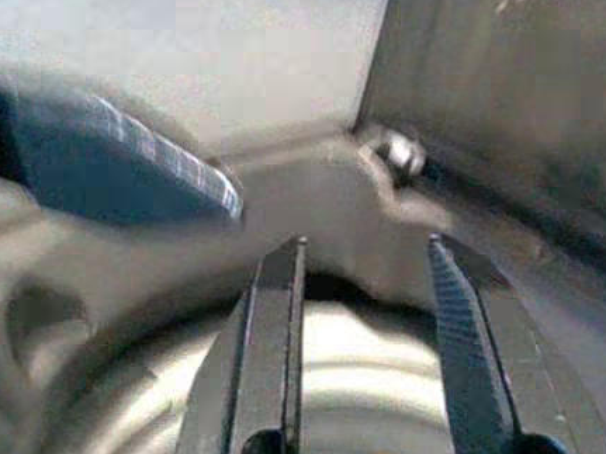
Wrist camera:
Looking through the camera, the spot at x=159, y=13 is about 44.3 centimetres away.
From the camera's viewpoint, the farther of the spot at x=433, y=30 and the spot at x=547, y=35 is the spot at x=433, y=30.
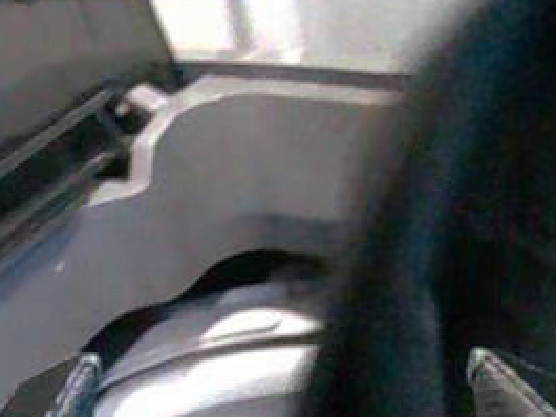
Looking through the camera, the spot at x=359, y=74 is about 42.4 centimetres away.
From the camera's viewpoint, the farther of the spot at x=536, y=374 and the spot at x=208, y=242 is the spot at x=208, y=242.
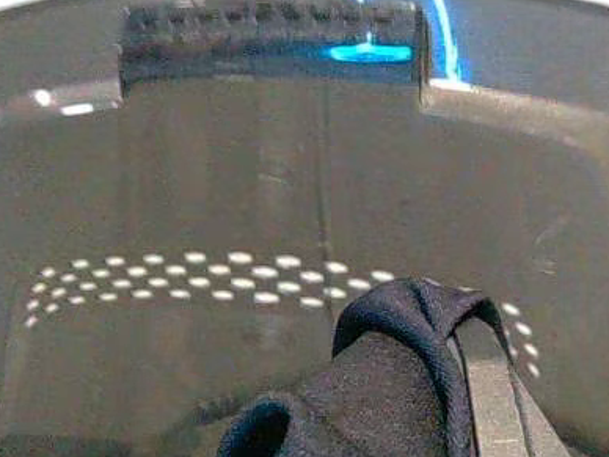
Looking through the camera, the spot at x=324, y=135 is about 33.1 centimetres away.
